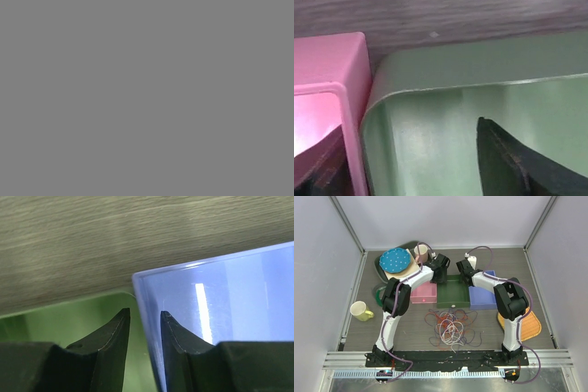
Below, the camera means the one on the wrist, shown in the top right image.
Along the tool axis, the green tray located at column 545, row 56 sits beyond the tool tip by 1.0 centimeters.
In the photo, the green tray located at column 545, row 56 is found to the right of the gripper.
